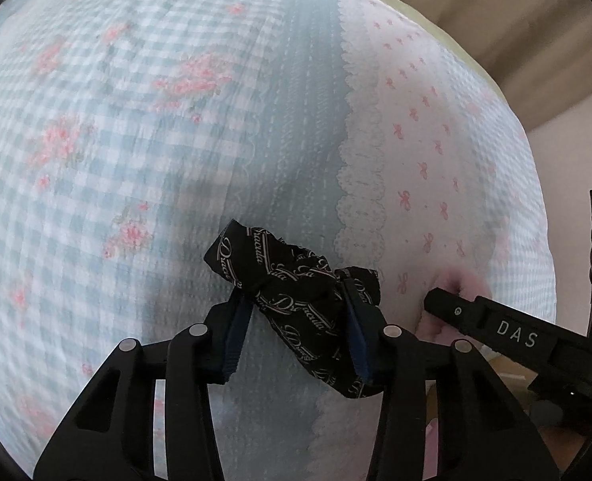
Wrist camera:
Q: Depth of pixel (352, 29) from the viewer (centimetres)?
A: 16.2 cm or so.
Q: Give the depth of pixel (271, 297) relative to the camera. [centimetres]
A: Pixel (271, 297) sits about 9.7 cm away.
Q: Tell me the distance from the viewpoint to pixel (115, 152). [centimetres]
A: I'd say 9.3 cm.
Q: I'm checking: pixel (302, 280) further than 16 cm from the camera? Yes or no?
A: no
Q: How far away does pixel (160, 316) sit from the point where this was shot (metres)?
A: Somewhere near 0.094 m.
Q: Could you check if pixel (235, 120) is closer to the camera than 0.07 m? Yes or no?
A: no
